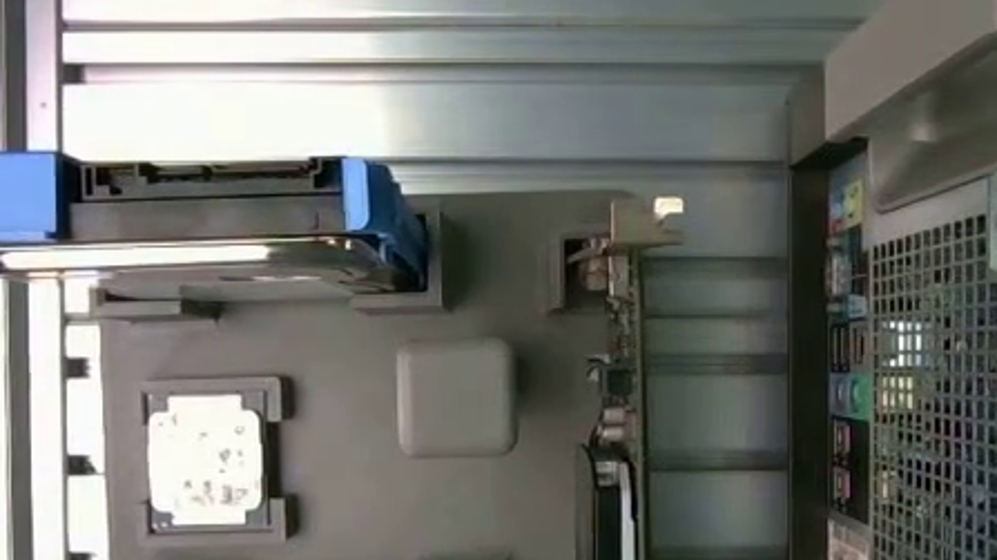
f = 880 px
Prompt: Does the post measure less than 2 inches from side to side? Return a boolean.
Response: True

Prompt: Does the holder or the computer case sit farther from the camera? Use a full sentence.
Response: Of the holder and the computer case, the more remote from the camera is the holder.

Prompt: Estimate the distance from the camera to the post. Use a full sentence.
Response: The depth of the post is 8.4 inches.

